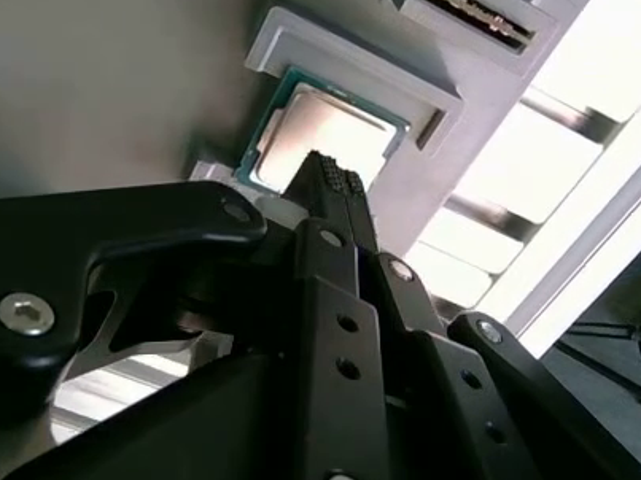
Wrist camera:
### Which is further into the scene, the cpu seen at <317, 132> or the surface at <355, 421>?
the cpu seen at <317, 132>

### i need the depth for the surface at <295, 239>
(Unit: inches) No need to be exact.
around 5in

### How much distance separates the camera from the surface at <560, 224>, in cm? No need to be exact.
around 21cm

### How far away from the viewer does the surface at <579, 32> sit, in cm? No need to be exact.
around 18cm

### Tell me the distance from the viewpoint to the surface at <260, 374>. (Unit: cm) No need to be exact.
around 9cm

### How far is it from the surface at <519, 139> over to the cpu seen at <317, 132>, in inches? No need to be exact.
around 3in

